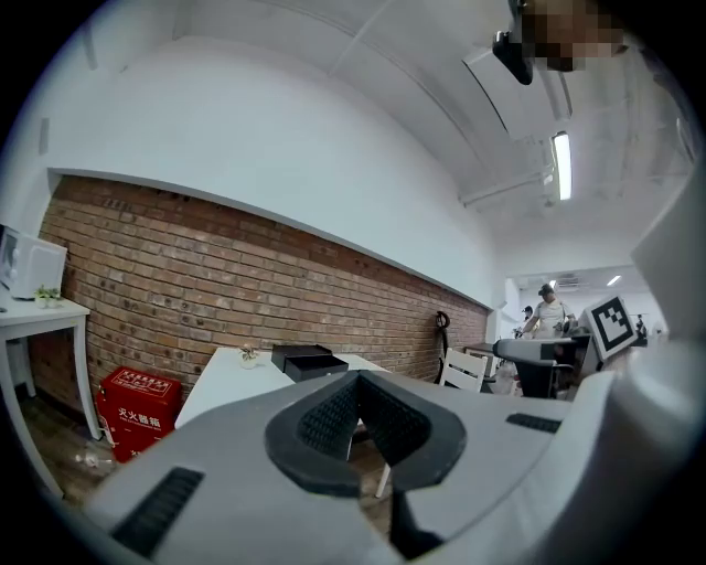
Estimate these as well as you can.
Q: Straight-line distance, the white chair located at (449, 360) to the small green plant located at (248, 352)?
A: Roughly 1270 millimetres
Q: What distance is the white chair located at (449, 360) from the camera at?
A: Roughly 1078 millimetres
